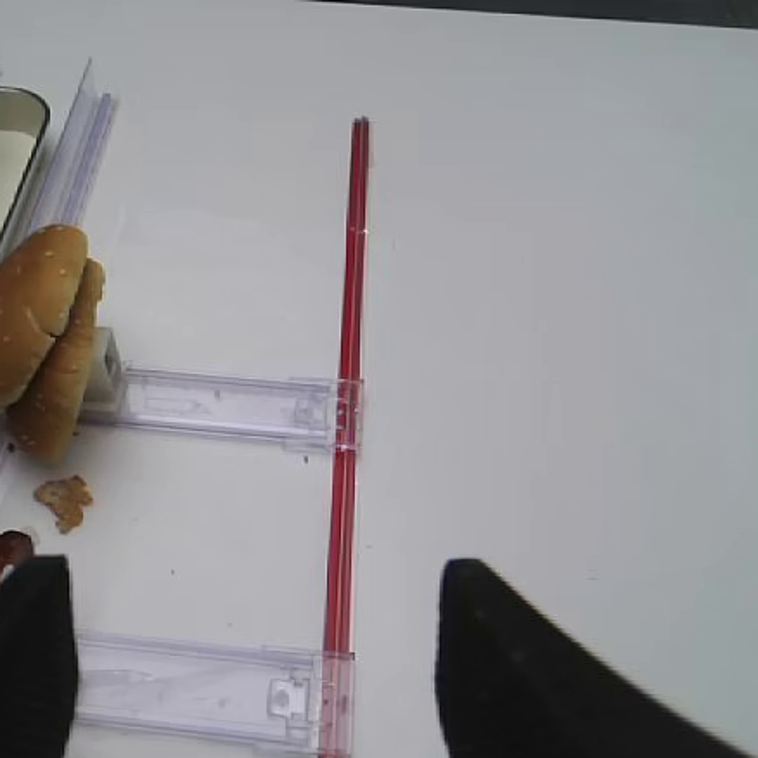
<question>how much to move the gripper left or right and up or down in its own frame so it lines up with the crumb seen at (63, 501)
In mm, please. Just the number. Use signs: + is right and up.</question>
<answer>[-84, -109]</answer>
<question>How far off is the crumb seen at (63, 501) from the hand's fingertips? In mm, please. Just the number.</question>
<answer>268</answer>
